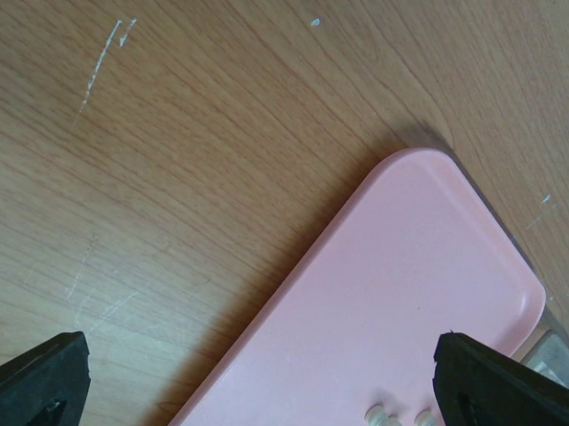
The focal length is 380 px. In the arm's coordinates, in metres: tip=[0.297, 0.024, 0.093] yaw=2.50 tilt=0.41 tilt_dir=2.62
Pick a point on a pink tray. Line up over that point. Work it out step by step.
Pink tray: pixel (414, 262)
Going straight down, the gripper lands at: (188, 236)
Offset right in the picture ≈ 0.131 m
Offset up in the picture ≈ -0.040 m
Picture right, in the arm's axes = (cos(yaw), sin(yaw)) = (cos(2.50), sin(2.50)) = (-0.801, 0.598)
Picture up, in the arm's axes = (-sin(yaw), cos(yaw)) = (-0.598, -0.801)
Move = offset right × picture right + offset up × picture up = 0.131 × (-0.801, 0.598) + (-0.040) × (-0.598, -0.801) = (-0.081, 0.110) m
Goal = tip + move = (0.297, 0.024) + (-0.081, 0.110) = (0.216, 0.134) m
Distance to move = √((-0.081)² + 0.110²) = 0.137 m
Lined up before moving (within 0.02 m)? 0.137 ≥ 0.02, so no
